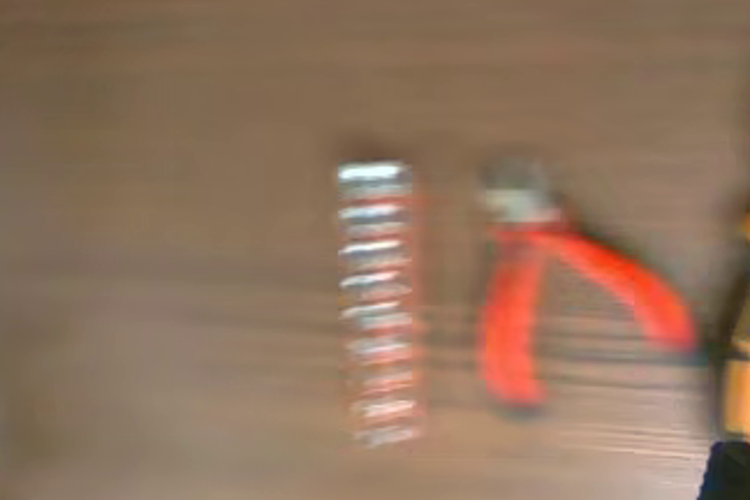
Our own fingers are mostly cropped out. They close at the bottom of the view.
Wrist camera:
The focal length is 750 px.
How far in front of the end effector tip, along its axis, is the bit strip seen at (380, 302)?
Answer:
About 210mm.
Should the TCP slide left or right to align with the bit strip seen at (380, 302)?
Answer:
Right.
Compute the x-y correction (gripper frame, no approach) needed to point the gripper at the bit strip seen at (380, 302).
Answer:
Right by 20mm, then down by 106mm.
